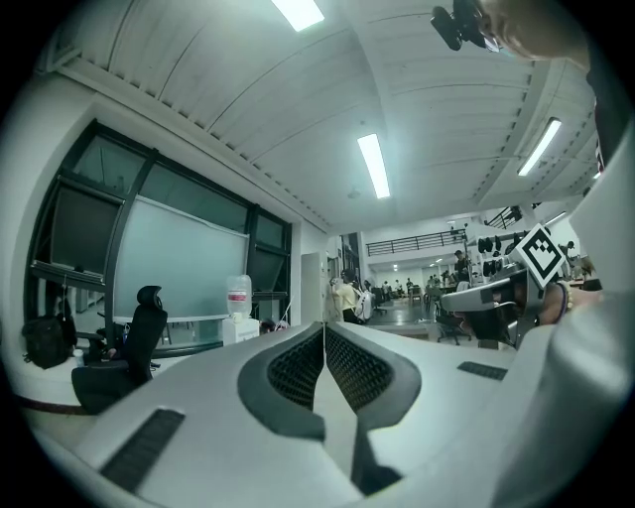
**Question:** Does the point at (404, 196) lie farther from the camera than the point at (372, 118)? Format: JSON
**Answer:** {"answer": true}

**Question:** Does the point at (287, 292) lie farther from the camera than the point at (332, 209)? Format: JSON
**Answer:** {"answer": false}

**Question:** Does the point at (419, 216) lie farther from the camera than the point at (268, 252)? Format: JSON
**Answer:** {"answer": true}

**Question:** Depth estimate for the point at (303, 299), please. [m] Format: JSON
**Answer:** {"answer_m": 2.63}

